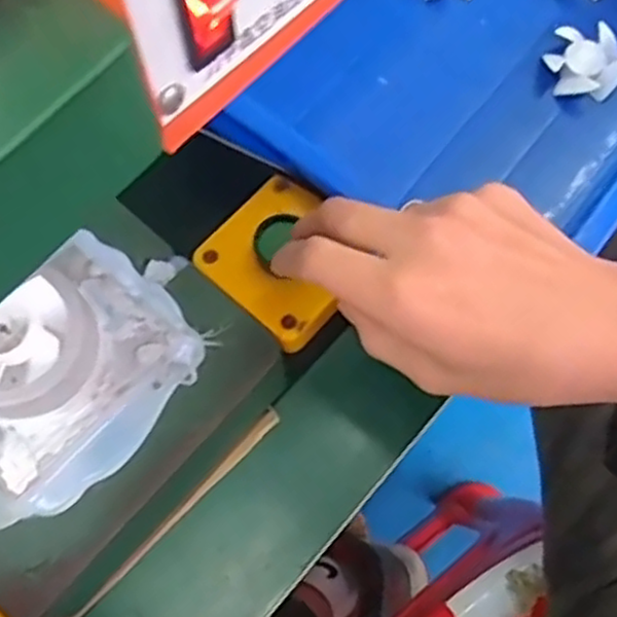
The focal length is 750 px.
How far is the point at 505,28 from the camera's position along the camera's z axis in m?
0.46

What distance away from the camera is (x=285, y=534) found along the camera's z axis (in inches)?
15.03

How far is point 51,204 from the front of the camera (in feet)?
0.53

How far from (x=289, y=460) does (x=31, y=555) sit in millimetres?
132

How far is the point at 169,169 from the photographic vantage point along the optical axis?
0.41 m

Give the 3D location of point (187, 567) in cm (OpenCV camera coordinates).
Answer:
(-6.0, 12.8, 37.6)

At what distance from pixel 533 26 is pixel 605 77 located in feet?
0.18

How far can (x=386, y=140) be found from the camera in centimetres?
45.8

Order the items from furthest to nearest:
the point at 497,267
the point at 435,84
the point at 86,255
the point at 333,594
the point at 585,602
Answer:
the point at 333,594 > the point at 585,602 > the point at 435,84 > the point at 86,255 > the point at 497,267

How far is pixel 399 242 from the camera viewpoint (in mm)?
282

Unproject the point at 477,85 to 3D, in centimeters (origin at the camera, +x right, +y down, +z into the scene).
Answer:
(10.3, -13.5, 45.6)

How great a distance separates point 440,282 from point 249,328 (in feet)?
0.36

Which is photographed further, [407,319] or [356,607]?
[356,607]

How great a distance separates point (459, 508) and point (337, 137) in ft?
2.08

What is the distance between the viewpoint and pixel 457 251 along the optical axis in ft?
0.91

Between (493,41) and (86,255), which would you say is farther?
(493,41)

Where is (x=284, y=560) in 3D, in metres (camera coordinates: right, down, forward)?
(-0.012, 0.126, 0.377)

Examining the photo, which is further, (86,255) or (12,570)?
(86,255)

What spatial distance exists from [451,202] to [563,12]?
246mm

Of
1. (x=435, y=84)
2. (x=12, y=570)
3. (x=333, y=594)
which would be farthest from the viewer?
(x=333, y=594)

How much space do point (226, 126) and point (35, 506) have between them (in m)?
0.19

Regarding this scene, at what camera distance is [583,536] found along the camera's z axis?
1.705ft

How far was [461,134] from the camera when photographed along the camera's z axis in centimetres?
45.5
